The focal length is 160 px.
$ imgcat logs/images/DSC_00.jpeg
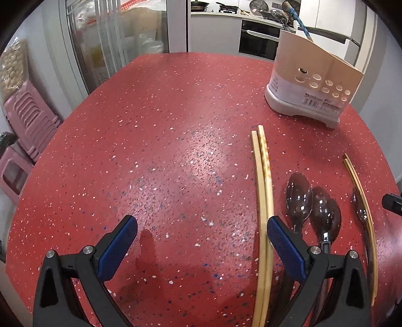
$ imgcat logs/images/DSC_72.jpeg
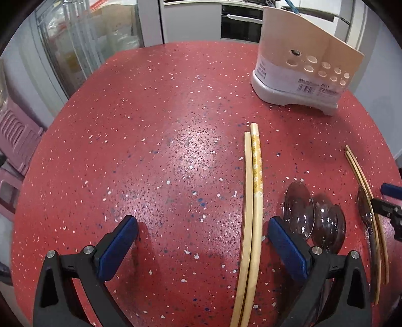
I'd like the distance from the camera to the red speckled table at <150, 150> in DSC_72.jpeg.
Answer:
5.8 inches
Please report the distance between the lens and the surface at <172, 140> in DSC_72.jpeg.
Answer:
6.1 inches
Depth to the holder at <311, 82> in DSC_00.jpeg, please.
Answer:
6.4 inches
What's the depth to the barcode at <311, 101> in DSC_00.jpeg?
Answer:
7.3 inches
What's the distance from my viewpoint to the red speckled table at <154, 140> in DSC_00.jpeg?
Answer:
6.9 inches
